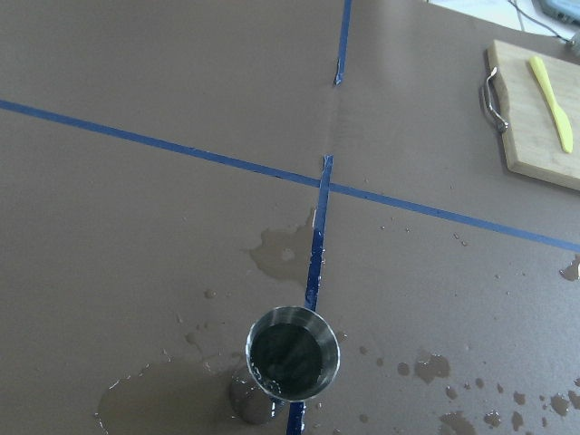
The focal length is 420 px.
**the depth at the spot at pixel (381,226)?
A. 64.8 centimeters B. 41.0 centimeters C. 25.9 centimeters D. 102.5 centimeters**
B

**Find the distance between the spot at pixel (260,89) and the camera.
A. 103.4 centimeters B. 47.6 centimeters**
B

**Give me the depth of the spot at pixel (465,412).
A. 62.0 centimeters B. 32.9 centimeters C. 116.9 centimeters**
B

**So is the spot at pixel (369,305) further from the camera than 47 centimeters, would you say?
A. No B. Yes**
A

**The spot at pixel (434,329) is it farther from camera than the spot at pixel (30,415)?
A. Yes B. No**
A

**Depth estimate for the spot at pixel (140,19), please.
A. 88.8 centimeters B. 49.6 centimeters C. 27.7 centimeters**
B

**Report the point-to-point distance between the spot at pixel (369,305) and the spot at pixel (465,412).
A. 20.1 centimeters B. 10.9 centimeters C. 5.9 centimeters**
B

